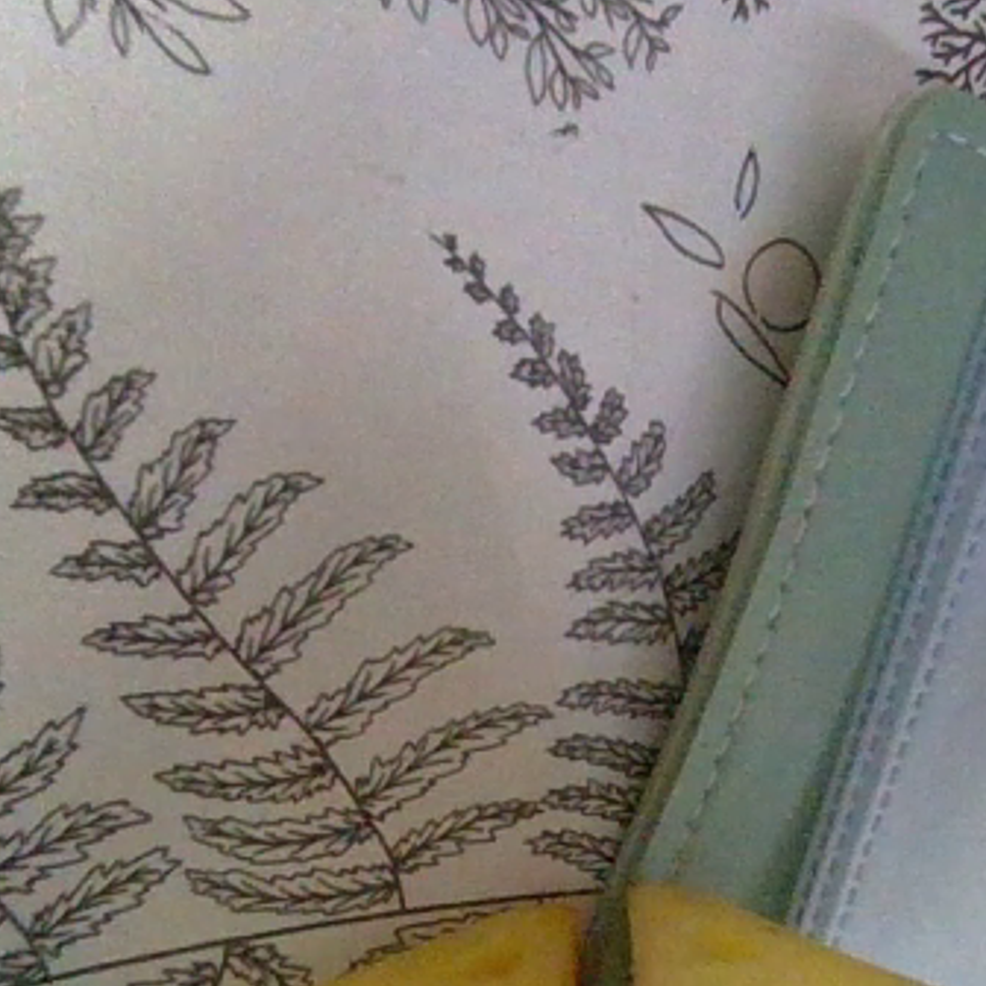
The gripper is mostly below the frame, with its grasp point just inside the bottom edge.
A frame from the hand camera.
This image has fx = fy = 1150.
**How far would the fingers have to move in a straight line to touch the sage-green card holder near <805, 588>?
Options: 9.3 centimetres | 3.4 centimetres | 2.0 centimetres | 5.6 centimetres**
3.4 centimetres

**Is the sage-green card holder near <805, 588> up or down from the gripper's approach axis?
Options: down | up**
up

